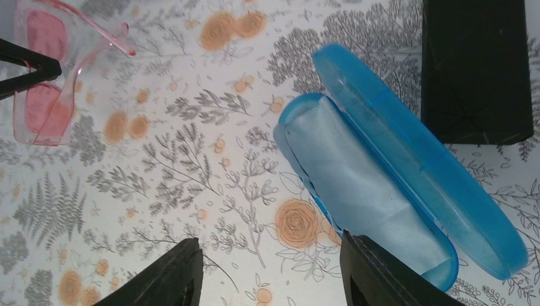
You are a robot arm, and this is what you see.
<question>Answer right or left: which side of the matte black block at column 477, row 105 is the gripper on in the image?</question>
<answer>left</answer>
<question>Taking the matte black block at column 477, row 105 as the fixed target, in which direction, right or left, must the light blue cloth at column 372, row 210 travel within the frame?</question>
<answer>right</answer>
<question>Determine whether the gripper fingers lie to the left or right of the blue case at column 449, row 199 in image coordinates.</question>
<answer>left</answer>
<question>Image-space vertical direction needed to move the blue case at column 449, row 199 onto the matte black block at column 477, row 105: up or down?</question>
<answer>up</answer>
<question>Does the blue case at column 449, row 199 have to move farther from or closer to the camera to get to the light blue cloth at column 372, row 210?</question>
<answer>farther</answer>
